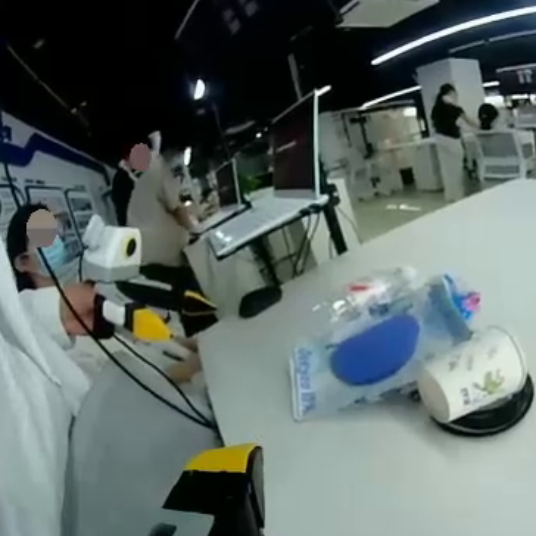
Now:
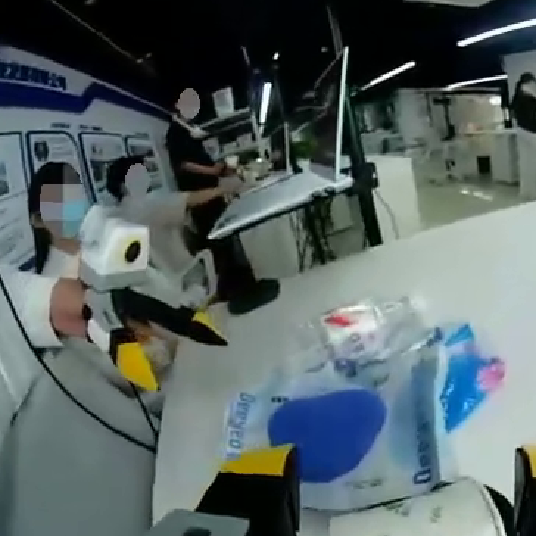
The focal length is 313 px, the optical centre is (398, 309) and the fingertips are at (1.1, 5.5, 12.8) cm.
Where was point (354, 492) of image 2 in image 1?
[416, 368]
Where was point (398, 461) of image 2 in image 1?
[438, 341]
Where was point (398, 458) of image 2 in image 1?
[438, 339]
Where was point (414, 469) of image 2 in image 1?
[451, 340]
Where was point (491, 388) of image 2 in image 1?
[472, 309]
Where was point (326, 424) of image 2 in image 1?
[379, 344]
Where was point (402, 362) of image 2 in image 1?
[419, 293]
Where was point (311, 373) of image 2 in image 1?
[350, 322]
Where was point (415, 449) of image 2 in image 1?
[447, 330]
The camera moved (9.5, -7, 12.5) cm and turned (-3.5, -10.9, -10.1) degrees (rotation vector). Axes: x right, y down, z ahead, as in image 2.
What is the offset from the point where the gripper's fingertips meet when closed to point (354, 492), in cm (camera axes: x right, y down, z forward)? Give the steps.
Same point in image 1: (416, 368)
Lens distortion: too large to triangulate
Estimated depth ~ 17.3 cm
Right of the camera ~ -2.9 cm
Down from the camera ~ 11.7 cm
From the fingertips = (right, down, depth) - fingertips = (-2.9, 11.7, 17.3) - (1.1, 5.5, 12.8) = (-4.0, 6.2, 4.5) cm
Between the fingers? no
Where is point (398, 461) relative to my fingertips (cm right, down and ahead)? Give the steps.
Same point in image 1: (438, 341)
Lens distortion: too large to triangulate
Estimated depth ~ 17.9 cm
Right of the camera ~ 0.0 cm
Down from the camera ~ 9.5 cm
From the fingertips = (right, down, depth) - fingertips = (0.0, 9.5, 17.9) - (1.1, 5.5, 12.8) = (-1.1, 4.0, 5.1) cm
Between the fingers? no
